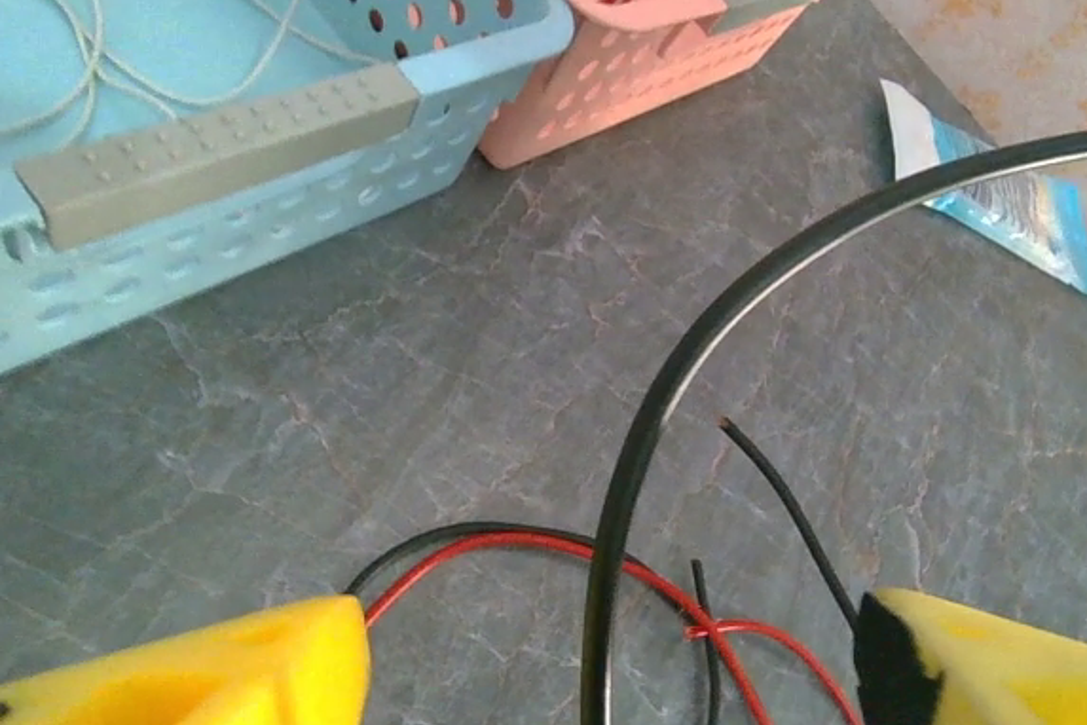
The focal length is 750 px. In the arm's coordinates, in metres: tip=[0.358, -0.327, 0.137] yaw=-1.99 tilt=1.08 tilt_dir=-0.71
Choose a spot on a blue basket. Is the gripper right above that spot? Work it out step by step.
Blue basket: pixel (382, 183)
Where the gripper would land: (384, 722)
Gap right in the image ~ -0.029 m
Gap up in the image ~ 0.142 m
Image right, in the arm's axes = (cos(yaw), sin(yaw)) = (cos(-1.99), sin(-1.99)) = (-0.407, -0.913)
Image up, in the arm's axes = (-sin(yaw), cos(yaw)) = (0.913, -0.407)
Move = gap right * image right + gap up * image up = -0.029 * (-0.407, -0.913) + 0.142 * (0.913, -0.407) = (0.141, -0.031) m
New position = tip + move = (0.358, -0.327) + (0.141, -0.031) = (0.499, -0.358) m
Distance to move = sqrt(0.141**2 + (-0.031)**2) = 0.144 m
Lined up (within 0.02 m)? 0.144 >= 0.02, so no
